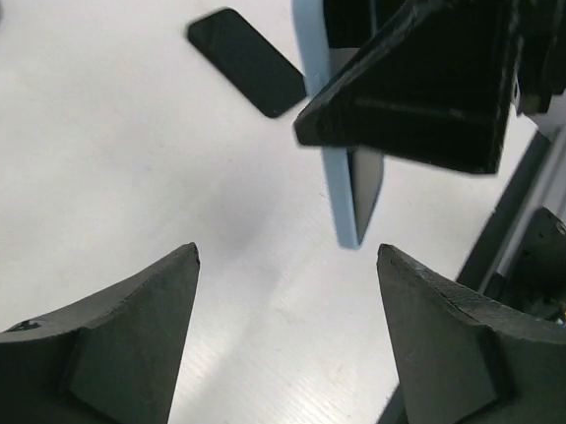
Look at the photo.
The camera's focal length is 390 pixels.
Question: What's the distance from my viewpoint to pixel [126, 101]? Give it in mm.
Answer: About 384 millimetres.

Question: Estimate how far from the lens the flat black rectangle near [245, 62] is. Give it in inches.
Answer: Roughly 17.4 inches.

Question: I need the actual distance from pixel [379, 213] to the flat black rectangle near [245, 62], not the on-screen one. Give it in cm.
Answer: approx 22.9 centimetres

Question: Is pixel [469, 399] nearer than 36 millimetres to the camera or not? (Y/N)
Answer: N

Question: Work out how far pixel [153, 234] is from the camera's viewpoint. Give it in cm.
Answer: That's 33.7 centimetres.

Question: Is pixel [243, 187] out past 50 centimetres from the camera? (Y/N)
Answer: N

